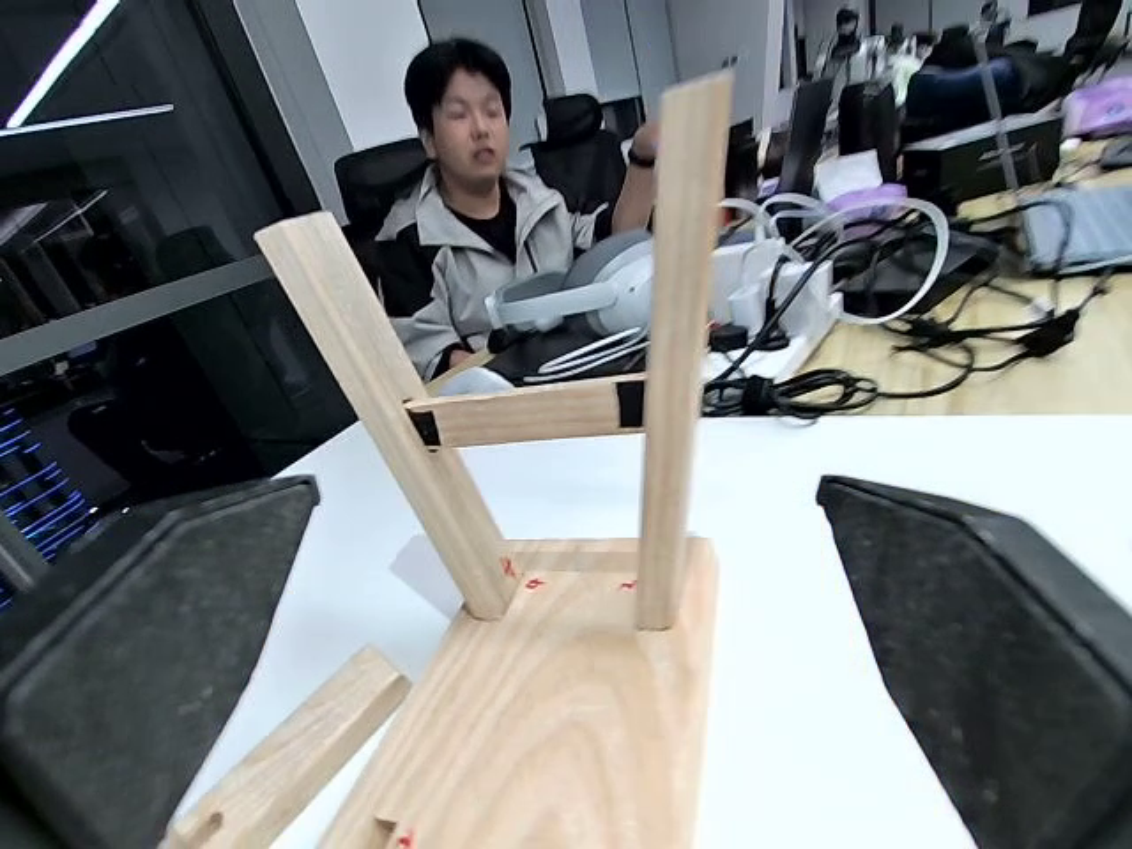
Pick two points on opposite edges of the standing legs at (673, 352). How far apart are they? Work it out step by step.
Actual size: about 21.4 cm
Endpoints: (648, 628), (698, 78)
Apparent size = sqrt((698 - 648)^2 + (628 - 78)^2) = 552 px
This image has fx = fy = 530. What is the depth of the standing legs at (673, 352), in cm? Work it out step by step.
Distance from the camera = focal length * actual size / apparent size = 530 * 21.4 / 552 = 20.5 cm
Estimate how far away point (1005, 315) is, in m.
0.507
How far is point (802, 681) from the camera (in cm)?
23.9
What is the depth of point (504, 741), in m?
0.225
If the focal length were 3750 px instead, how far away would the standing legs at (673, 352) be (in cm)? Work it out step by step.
Distance from the camera = focal length * actual size / apparent size = 3750 * 21.4 / 552 = 145.4 cm
